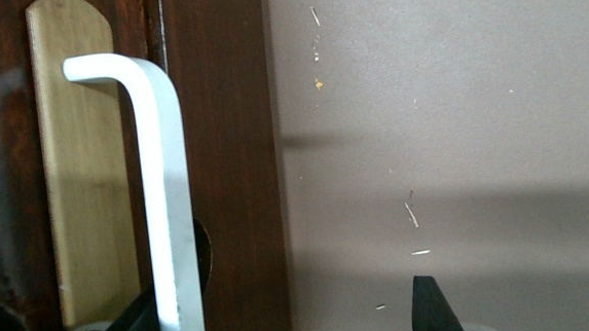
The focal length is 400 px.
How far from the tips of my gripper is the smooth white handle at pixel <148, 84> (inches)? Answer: That's about 4 inches.
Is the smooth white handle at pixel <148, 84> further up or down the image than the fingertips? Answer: The smooth white handle at pixel <148, 84> is further up in the image.
